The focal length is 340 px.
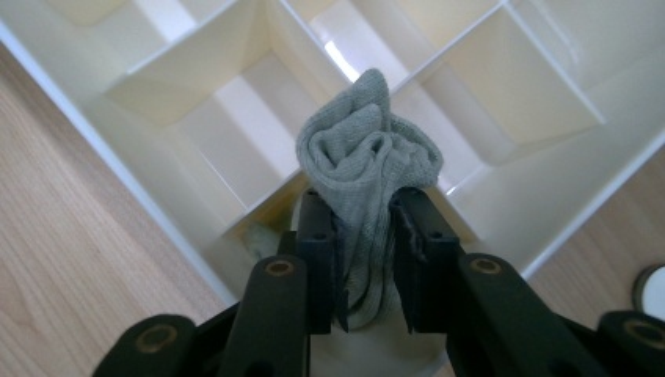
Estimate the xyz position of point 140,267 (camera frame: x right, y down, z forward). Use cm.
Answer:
(-8.4, 3.5, 14.9)

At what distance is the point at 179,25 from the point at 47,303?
134mm

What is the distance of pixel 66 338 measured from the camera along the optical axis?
144mm

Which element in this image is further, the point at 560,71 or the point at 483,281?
the point at 560,71

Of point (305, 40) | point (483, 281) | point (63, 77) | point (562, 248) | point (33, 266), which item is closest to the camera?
point (483, 281)

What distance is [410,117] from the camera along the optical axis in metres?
0.162

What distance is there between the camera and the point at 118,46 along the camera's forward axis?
15.2 centimetres

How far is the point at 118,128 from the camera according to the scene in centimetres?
9.7

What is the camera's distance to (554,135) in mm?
143

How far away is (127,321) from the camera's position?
147 mm

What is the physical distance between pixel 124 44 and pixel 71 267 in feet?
0.332

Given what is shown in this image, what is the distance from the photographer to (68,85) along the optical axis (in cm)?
8.6

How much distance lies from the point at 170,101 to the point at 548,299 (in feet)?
0.634

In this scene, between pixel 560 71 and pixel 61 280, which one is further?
pixel 61 280

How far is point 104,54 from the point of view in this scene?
150 mm

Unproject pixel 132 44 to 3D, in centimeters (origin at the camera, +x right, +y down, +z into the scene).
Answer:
(-9.0, -6.5, 15.3)

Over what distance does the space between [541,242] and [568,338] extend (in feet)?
0.153

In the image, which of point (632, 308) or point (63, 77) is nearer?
point (63, 77)

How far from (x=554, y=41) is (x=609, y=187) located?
119 millimetres

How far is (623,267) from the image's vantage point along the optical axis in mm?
169

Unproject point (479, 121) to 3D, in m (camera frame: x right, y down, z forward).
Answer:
(0.072, -0.032, 0.165)

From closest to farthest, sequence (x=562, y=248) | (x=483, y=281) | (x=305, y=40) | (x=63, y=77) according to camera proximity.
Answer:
(x=483, y=281), (x=63, y=77), (x=305, y=40), (x=562, y=248)

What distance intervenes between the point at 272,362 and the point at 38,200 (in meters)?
0.157
